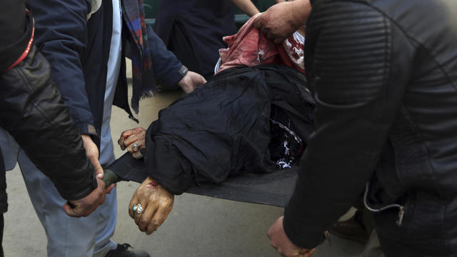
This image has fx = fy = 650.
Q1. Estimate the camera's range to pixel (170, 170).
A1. 2.00 m.

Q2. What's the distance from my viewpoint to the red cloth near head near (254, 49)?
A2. 2.37 m.

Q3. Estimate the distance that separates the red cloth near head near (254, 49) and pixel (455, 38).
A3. 0.99 m.

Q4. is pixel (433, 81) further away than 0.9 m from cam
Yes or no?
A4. Yes.

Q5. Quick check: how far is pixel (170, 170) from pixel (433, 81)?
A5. 0.85 m.

